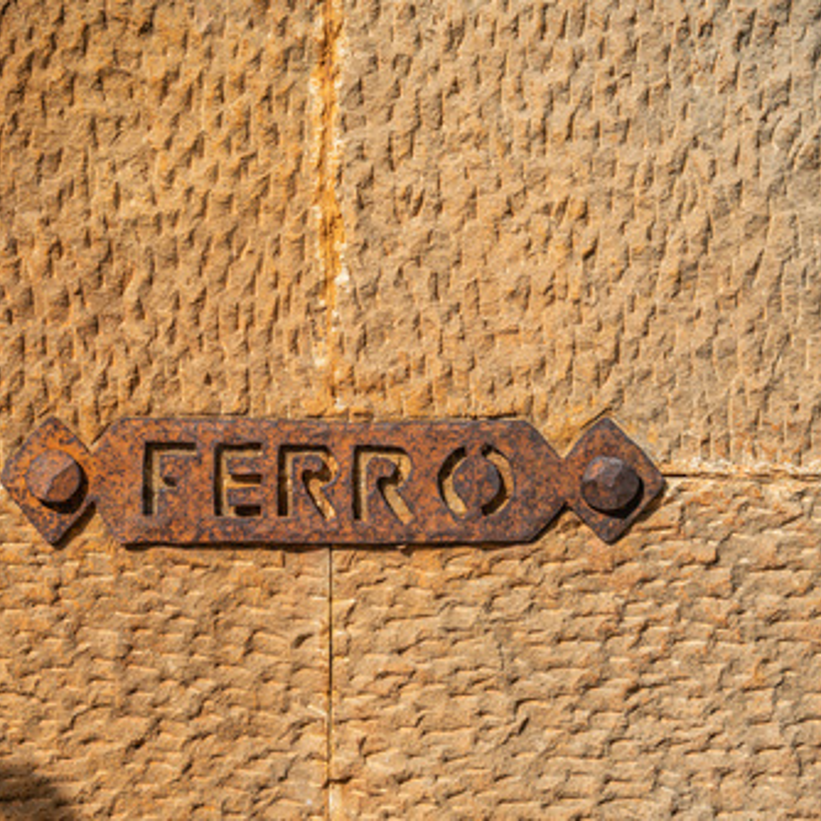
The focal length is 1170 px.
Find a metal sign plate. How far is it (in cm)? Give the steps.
Pixel: (328, 483)
Opposite edges: (3, 483), (662, 483)
Apparent size = 662 − 3 = 659 px
Real size ≈ 40.0 cm
Distance = focal length × real size ÷ apparent size = 1170 × 40.0 ÷ 659 = 71.0 cm
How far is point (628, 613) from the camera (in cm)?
71.0
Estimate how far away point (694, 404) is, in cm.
71.4
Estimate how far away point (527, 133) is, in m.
0.71
